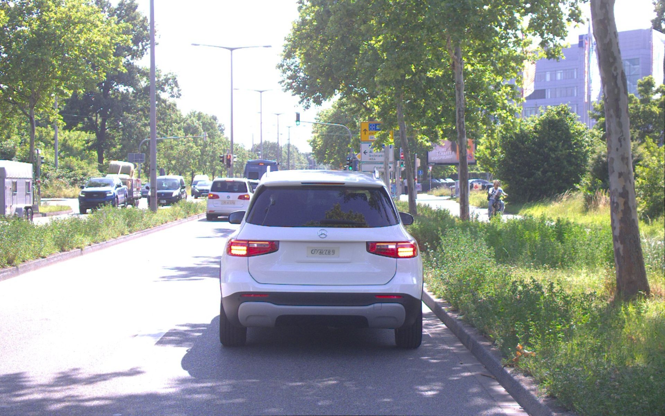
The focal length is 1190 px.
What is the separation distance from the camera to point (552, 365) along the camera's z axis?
8.55 metres

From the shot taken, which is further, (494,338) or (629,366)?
(494,338)

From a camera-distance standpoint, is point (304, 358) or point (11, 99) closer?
point (304, 358)

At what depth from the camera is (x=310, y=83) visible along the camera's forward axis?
71758 millimetres

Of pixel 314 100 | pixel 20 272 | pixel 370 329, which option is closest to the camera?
pixel 370 329

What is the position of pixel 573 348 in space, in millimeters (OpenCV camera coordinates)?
(1904, 1124, 9312)

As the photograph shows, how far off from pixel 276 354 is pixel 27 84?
54.2 meters

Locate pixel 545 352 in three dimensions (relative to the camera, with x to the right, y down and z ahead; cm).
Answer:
(161, 110, 885)

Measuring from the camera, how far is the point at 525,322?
10.3m

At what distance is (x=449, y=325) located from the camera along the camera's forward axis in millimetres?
12841

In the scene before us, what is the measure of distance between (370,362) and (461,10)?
15.1 metres

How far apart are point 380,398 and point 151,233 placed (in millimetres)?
23348

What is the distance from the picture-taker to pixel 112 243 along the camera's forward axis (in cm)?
2562

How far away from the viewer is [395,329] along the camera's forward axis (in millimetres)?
10025

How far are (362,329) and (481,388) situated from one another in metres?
1.35

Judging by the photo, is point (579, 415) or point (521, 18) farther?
point (521, 18)

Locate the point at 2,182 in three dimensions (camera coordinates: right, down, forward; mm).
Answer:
(-10798, -709, 39096)

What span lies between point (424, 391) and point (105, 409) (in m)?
2.37

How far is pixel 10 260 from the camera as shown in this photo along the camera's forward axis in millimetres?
18080

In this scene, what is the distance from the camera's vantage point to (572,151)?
57.8 m

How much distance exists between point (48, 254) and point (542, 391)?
13.9 m

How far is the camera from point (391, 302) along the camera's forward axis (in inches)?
392

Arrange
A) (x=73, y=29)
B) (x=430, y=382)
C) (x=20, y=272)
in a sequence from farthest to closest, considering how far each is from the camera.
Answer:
(x=73, y=29), (x=20, y=272), (x=430, y=382)
